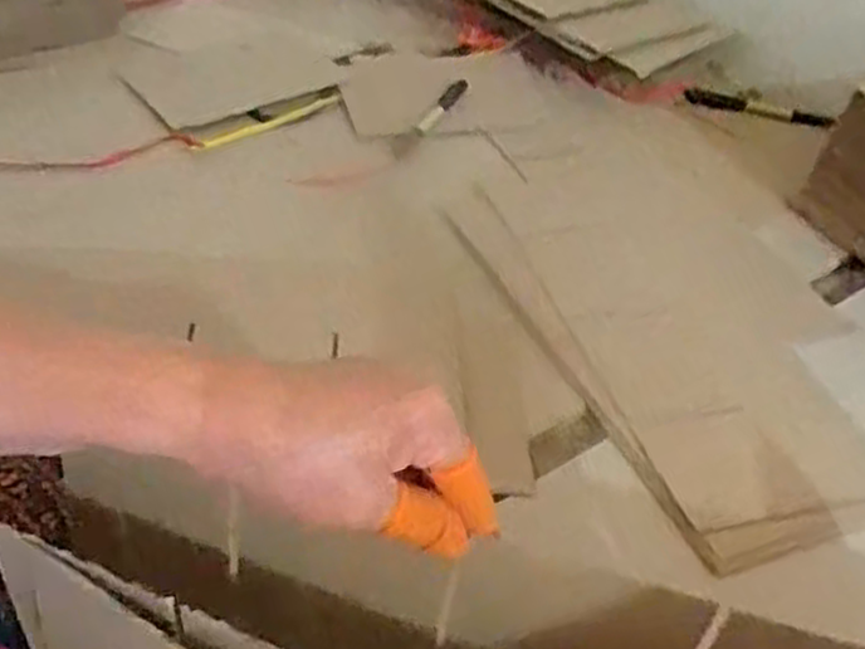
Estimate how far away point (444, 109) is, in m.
0.84
